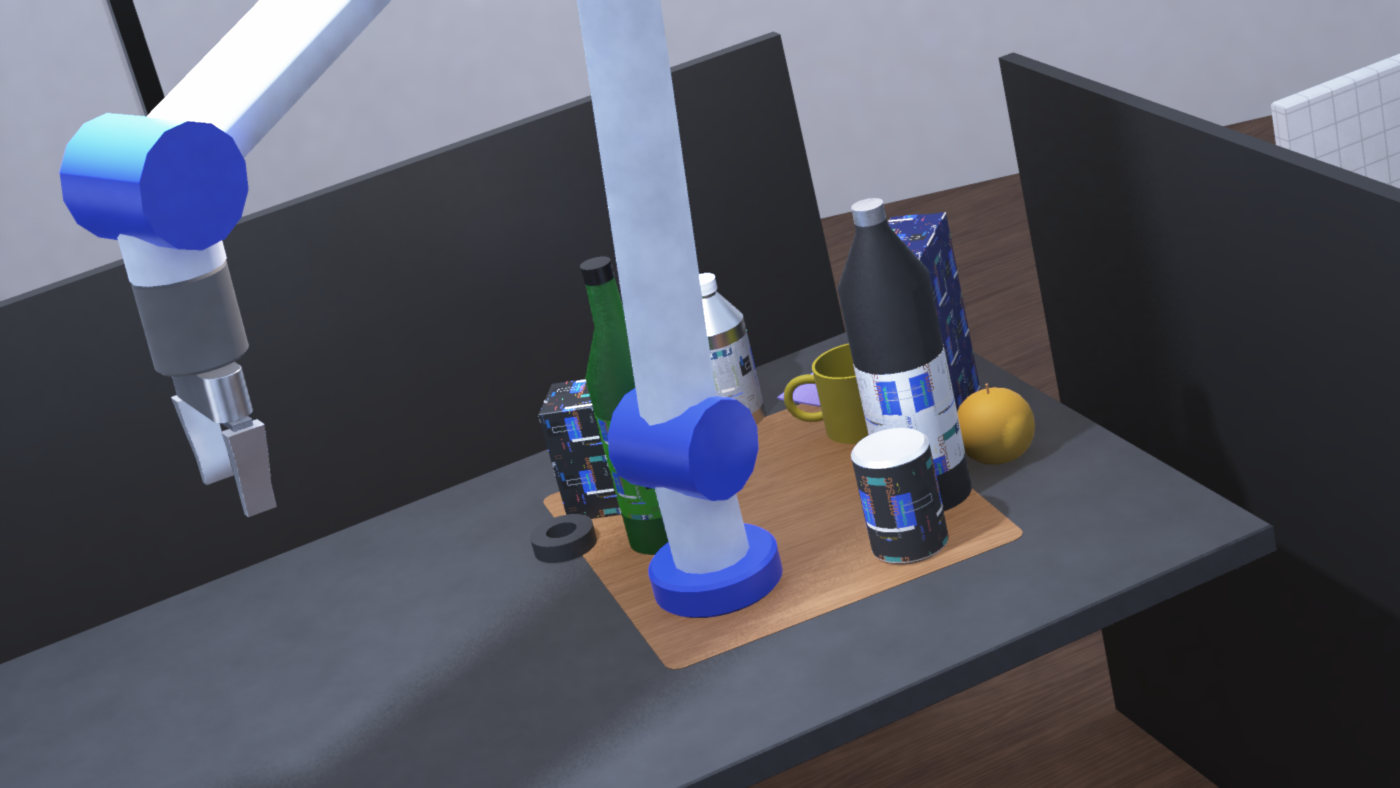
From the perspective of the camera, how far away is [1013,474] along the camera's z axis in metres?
2.39

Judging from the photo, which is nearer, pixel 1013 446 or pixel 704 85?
pixel 1013 446

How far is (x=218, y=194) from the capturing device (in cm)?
178.4

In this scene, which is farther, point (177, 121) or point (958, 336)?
point (958, 336)

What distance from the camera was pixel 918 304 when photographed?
227.1 centimetres

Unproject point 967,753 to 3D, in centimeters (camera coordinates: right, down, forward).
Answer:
(34.5, 46.3, 312.7)

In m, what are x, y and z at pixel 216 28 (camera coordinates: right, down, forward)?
(-0.947, -0.716, 4.751)

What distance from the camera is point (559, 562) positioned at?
95.90 inches

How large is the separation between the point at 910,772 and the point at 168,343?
1557mm

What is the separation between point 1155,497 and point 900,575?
25.4 cm

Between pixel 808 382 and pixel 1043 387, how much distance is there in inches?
61.60

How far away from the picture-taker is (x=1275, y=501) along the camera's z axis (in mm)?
2560

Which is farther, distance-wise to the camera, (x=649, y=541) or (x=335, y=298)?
(x=335, y=298)

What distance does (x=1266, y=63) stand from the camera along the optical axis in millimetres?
4887

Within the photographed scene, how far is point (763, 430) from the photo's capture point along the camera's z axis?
8.551ft

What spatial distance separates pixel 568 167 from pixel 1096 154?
61.3cm

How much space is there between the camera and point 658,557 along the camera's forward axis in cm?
232.3
